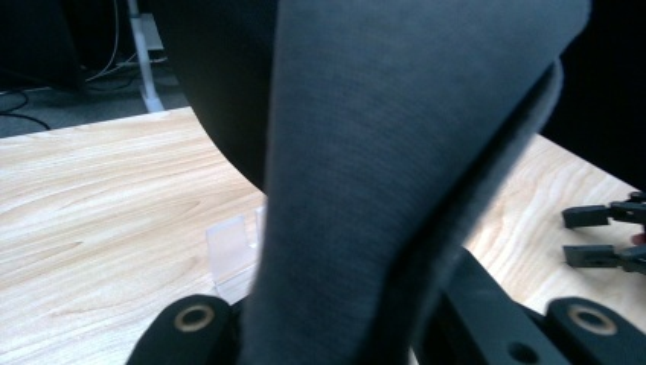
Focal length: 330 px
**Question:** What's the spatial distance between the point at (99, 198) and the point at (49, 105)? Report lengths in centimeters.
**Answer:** 164.6

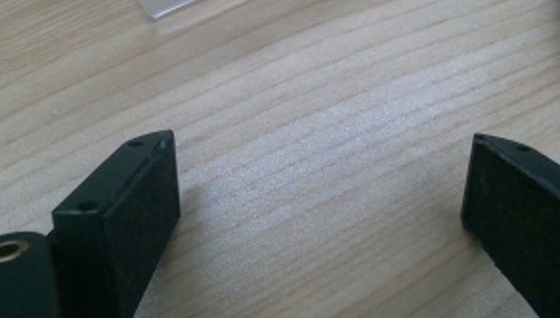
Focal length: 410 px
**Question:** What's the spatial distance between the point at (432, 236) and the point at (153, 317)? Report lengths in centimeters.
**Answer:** 6.9

